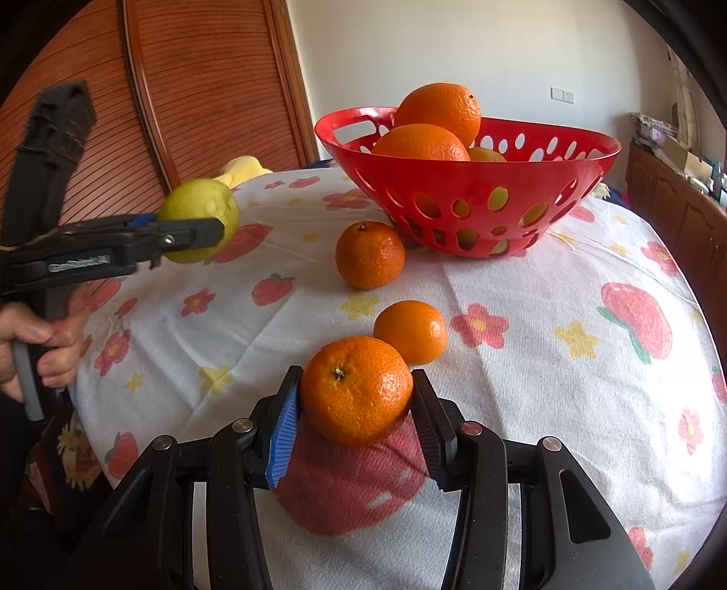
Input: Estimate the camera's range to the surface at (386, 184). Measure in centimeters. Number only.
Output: 14.7
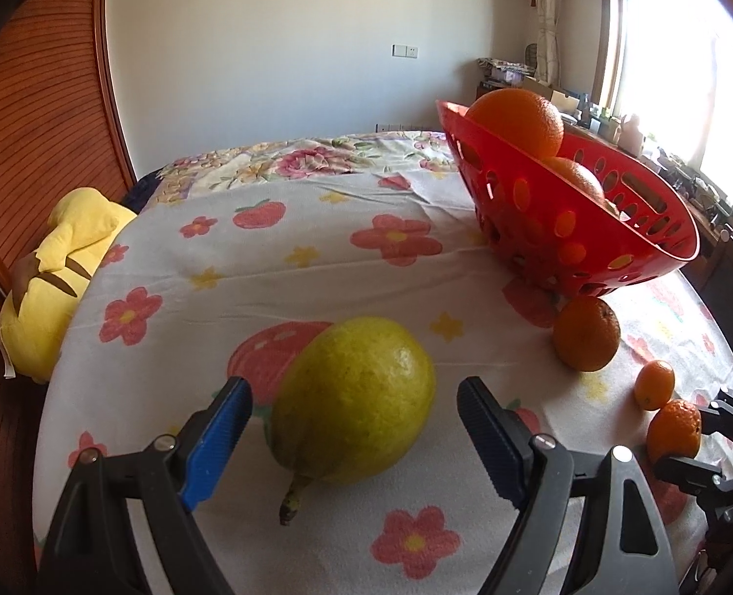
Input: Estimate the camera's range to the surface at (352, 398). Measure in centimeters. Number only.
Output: 8.4
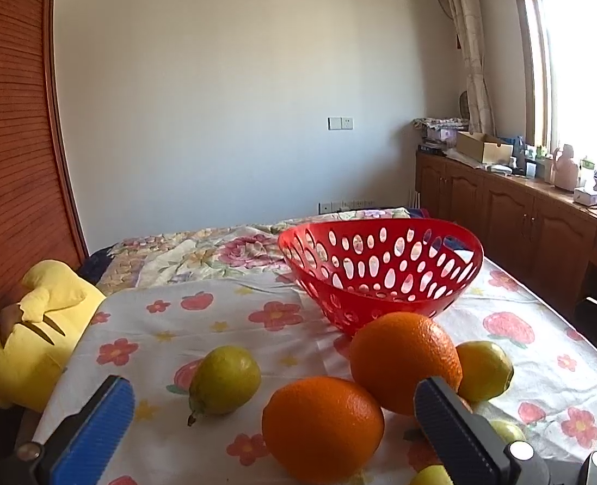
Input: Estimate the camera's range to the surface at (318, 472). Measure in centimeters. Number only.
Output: 18.0
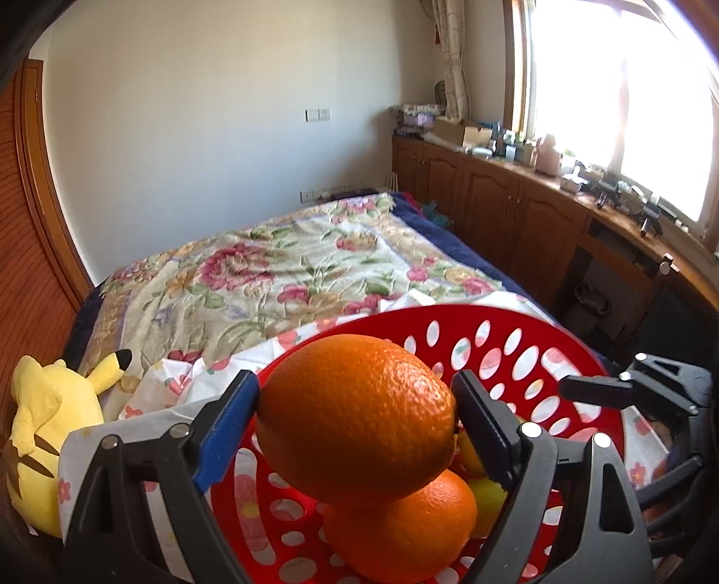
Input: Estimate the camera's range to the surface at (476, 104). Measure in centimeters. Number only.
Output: 144.6
